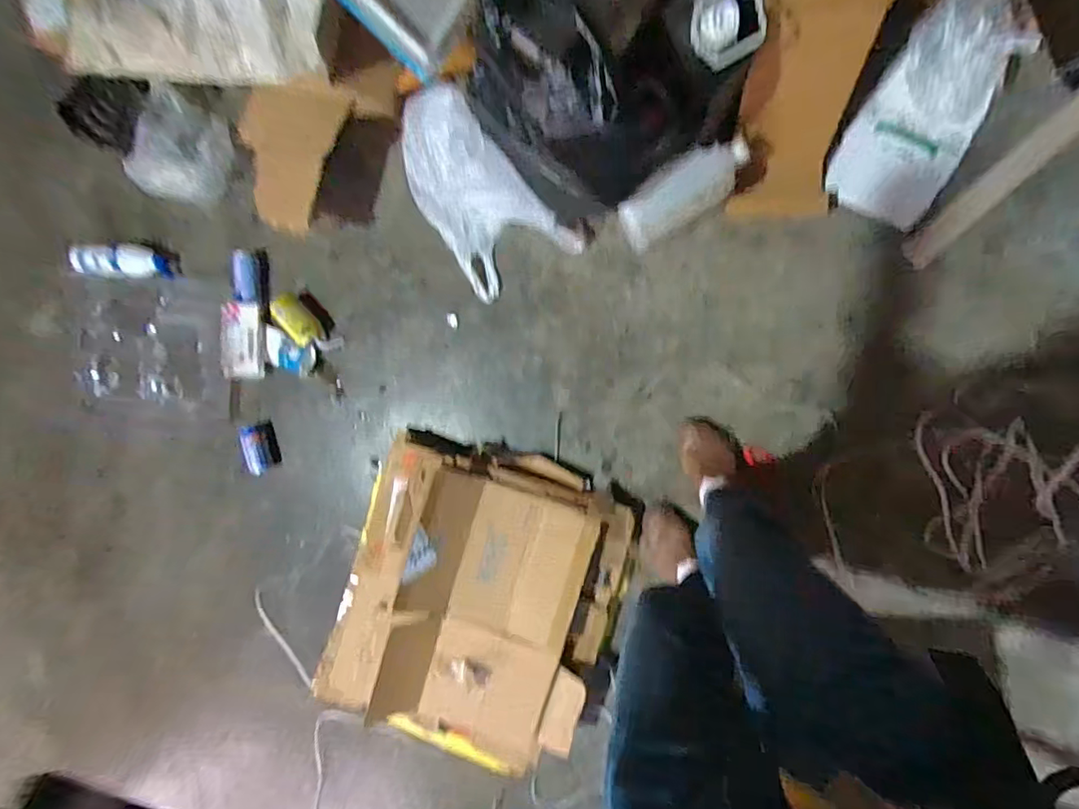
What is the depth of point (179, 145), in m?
1.020
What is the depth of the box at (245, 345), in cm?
117.0
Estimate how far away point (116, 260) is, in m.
1.123
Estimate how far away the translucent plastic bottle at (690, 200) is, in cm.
91.9
